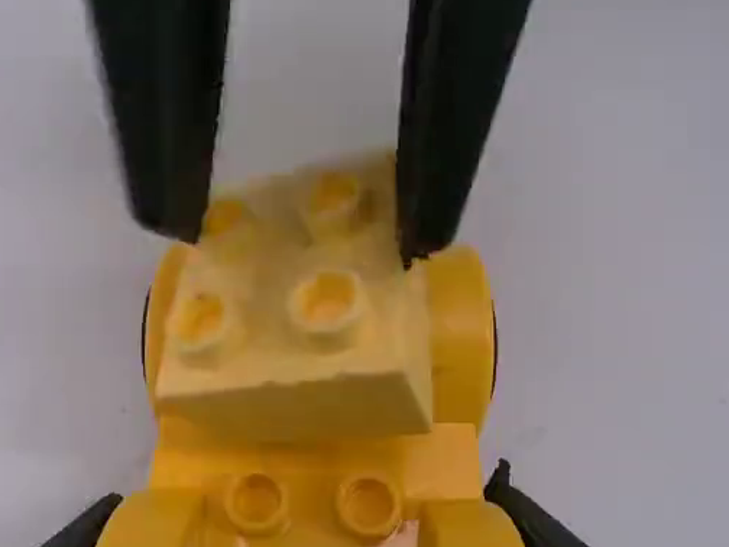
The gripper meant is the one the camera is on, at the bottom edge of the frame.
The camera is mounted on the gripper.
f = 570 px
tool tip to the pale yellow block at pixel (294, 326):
4.4 cm.
